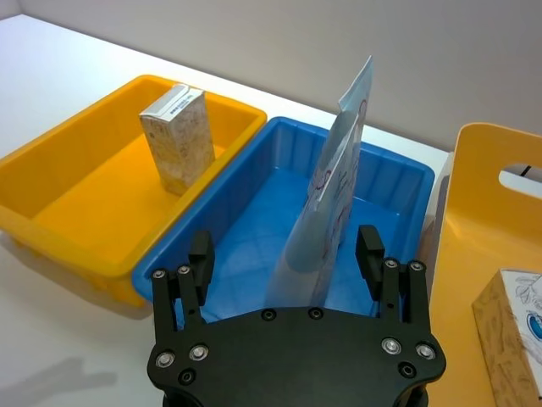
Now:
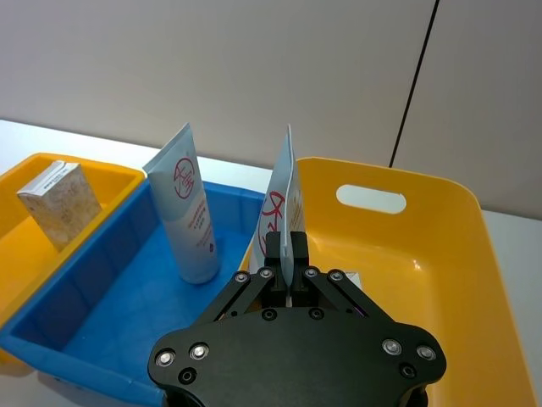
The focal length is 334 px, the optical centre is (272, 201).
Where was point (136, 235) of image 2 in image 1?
[251, 183]
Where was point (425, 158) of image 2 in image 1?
out of view
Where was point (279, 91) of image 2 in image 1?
[436, 34]
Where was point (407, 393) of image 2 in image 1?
on the gripper
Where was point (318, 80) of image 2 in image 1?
[497, 24]
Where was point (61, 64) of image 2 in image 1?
out of view
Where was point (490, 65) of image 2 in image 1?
out of view
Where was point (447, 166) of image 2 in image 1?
out of view
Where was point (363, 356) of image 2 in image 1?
on the gripper
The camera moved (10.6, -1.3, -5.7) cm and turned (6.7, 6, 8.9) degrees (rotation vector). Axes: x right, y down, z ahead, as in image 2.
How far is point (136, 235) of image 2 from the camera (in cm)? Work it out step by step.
In image 1: (251, 183)
Lens distortion: small
Corrected for the turn = (251, 183) rotated by (-6.7, -6, -8.9) degrees = (216, 228)
Disparity in x = 216 - 136 = 80 px
Pixels from centre = 216 - 272 = -56 px
Depth = (focal length * move right - pixels from centre * move ahead) / disparity = (334 * 10.6 - (-56) * (-5.7)) / 80 = (3540.4 - 319.2) / 80 = 3221.2 / 80 = 40.3 cm
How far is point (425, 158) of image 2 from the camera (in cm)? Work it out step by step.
In image 1: out of view, so can't triangulate
Estimated depth: about 47.8 cm
